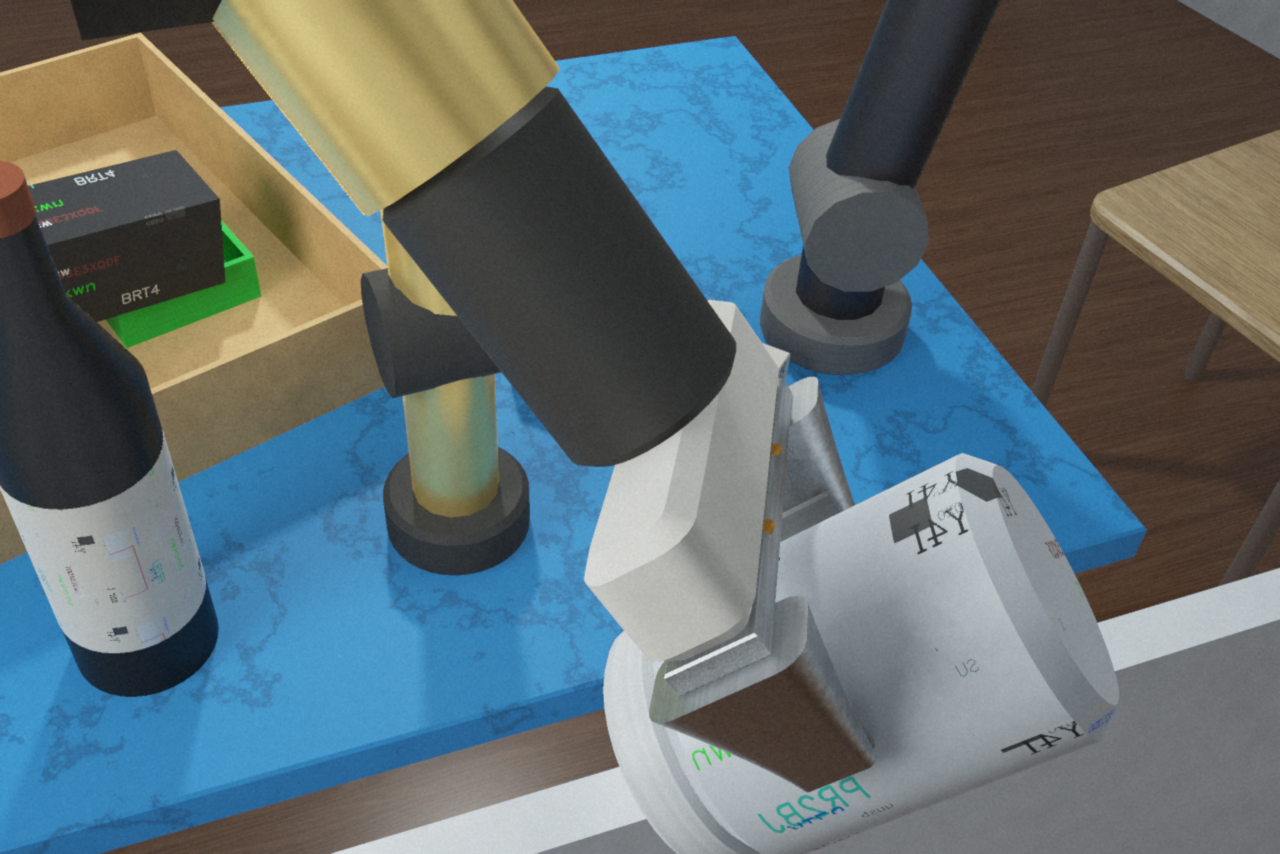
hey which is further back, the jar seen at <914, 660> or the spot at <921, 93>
I think the spot at <921, 93>.
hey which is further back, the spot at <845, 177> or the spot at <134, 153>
I think the spot at <134, 153>.
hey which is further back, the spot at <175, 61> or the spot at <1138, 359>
I think the spot at <175, 61>.
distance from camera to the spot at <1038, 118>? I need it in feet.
The camera is 8.9 ft from the spot at <1038, 118>.
